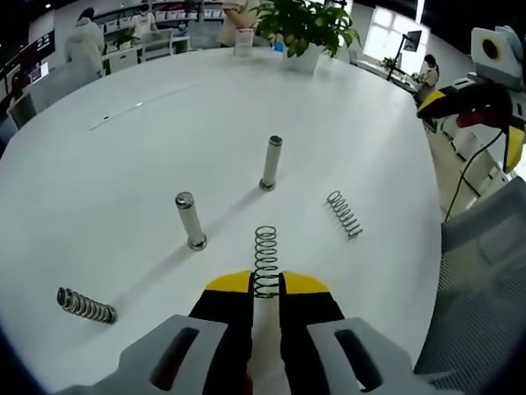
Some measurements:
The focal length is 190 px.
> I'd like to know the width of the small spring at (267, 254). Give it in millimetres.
Approximately 18 millimetres
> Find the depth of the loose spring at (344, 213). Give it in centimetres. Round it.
Approximately 19 centimetres
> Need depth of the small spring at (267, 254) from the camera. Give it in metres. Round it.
Approximately 0.15 metres
